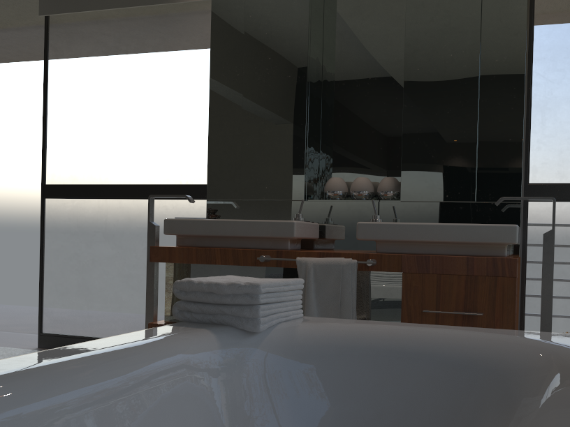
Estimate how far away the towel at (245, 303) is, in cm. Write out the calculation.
Edges: (172, 305), (303, 312)
Physical span ≈ 41.4 cm
Apparent span = √((303 - 172)² + (312 - 305)²) = 131 px
Focal length ≈ 620 px
Depth = focal length × physical span / apparent span = 620 × 41.4 / 131 = 195.9 cm
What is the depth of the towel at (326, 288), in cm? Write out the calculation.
Edges: (326, 257), (326, 317)
Physical span ≈ 27.6 cm
Apparent span = 317 - 257 = 60 px
Depth = focal length × physical span / apparent span = 620 × 27.6 / 60 = 285.2 cm
